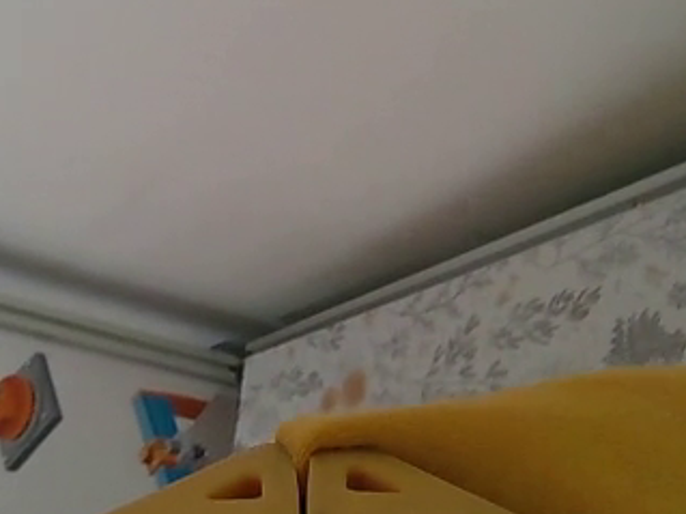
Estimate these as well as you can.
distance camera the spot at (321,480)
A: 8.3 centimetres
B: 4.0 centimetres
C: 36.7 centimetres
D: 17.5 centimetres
A
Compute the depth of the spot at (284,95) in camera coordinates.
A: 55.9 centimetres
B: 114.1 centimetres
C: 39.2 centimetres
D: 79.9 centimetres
A
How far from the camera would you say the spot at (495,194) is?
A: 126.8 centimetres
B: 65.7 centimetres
B
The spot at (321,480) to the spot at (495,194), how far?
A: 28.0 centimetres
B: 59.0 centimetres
B
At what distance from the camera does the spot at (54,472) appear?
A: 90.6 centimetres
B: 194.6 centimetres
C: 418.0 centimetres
A
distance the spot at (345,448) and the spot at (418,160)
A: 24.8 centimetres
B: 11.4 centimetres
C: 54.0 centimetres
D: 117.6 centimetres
C
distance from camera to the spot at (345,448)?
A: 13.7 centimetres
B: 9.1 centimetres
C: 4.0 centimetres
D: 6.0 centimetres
B
